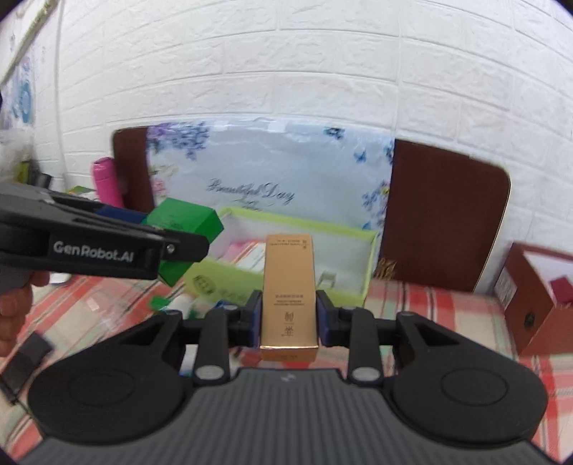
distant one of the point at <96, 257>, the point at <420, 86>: the point at <420, 86>
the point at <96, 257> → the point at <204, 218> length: 10.2 cm
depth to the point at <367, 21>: 29.9 cm
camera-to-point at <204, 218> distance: 17.5 cm
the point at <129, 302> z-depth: 38.0 cm
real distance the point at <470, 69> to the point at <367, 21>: 17.4 cm
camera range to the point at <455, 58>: 27.9 cm
